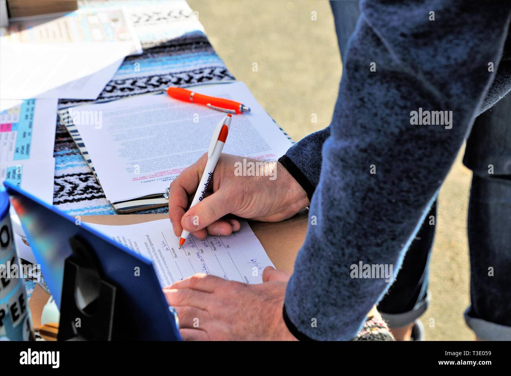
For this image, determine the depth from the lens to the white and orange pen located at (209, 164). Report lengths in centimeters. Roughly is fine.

77 cm

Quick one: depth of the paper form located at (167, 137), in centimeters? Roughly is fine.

89 cm

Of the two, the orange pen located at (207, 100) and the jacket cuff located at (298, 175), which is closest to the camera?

the jacket cuff

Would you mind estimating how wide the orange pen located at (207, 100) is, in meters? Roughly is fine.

0.01 m

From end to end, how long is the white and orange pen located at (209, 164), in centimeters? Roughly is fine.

14 cm

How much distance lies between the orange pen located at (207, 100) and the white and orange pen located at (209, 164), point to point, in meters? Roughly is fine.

0.20 m

